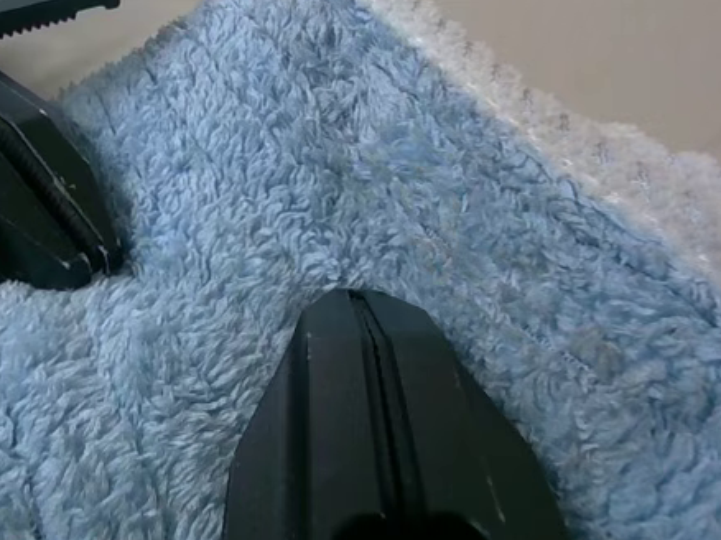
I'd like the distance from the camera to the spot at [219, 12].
13 cm
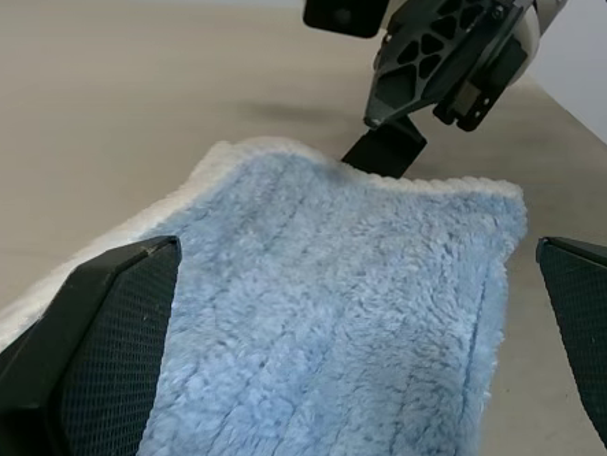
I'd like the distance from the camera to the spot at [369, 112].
21 cm
